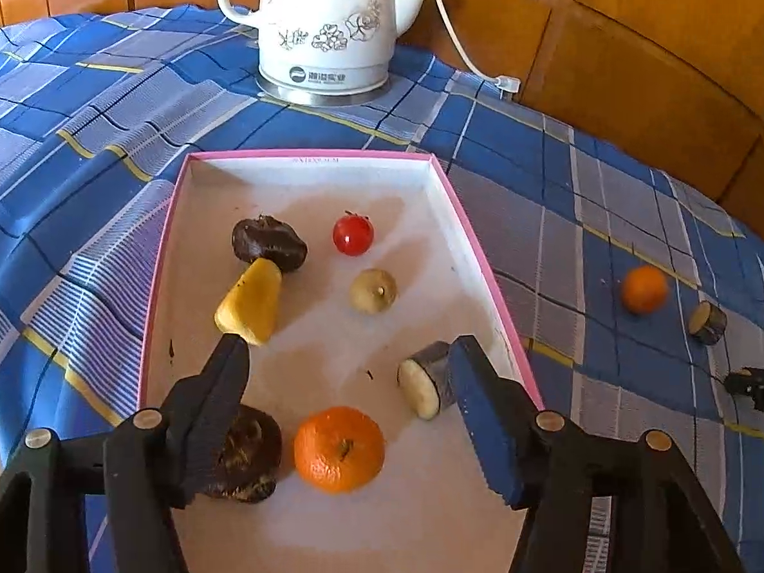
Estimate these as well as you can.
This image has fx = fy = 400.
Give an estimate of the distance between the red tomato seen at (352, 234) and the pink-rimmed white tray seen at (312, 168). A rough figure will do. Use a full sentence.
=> The distance separating the red tomato seen at (352, 234) and the pink-rimmed white tray seen at (312, 168) is roughly 73 mm.
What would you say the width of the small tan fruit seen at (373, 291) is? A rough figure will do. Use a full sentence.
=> In reality, the small tan fruit seen at (373, 291) is 26 mm wide.
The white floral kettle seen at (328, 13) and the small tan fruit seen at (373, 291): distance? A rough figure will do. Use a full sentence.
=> The estimated distance from the small tan fruit seen at (373, 291) to the white floral kettle seen at (328, 13) is 261 mm.
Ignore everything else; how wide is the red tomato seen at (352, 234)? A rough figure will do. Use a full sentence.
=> The red tomato seen at (352, 234) has a width of 26 mm.
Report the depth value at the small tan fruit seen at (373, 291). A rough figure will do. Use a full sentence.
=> The range from the camera to the small tan fruit seen at (373, 291) is 210 mm.
